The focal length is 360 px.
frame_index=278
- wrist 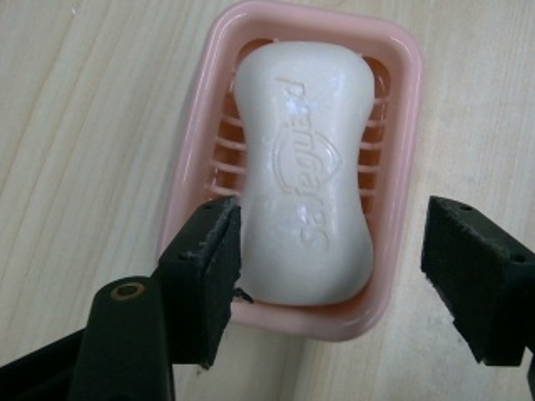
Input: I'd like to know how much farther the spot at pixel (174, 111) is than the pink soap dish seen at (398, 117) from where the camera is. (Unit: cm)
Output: roughly 4.2 centimetres
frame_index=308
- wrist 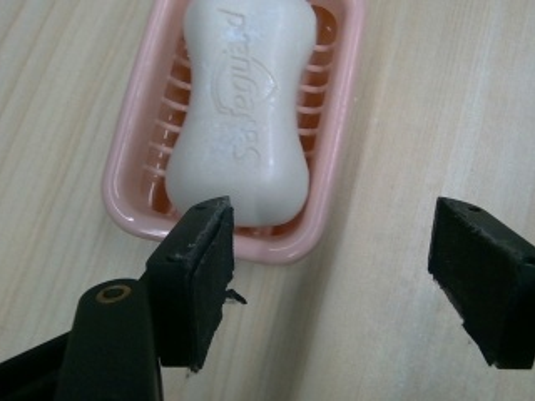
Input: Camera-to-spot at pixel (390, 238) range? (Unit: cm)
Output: roughly 16.0 centimetres
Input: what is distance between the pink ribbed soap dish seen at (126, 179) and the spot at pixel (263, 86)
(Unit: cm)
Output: roughly 6.3 centimetres
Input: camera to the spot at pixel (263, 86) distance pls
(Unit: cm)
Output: roughly 12.4 centimetres
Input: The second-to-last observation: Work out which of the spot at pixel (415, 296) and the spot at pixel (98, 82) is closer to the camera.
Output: the spot at pixel (415, 296)
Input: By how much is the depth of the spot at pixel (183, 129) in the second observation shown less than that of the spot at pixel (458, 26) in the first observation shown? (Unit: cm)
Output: 3.8 centimetres
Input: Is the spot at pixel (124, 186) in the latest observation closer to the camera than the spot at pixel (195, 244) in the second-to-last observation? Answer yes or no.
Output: no
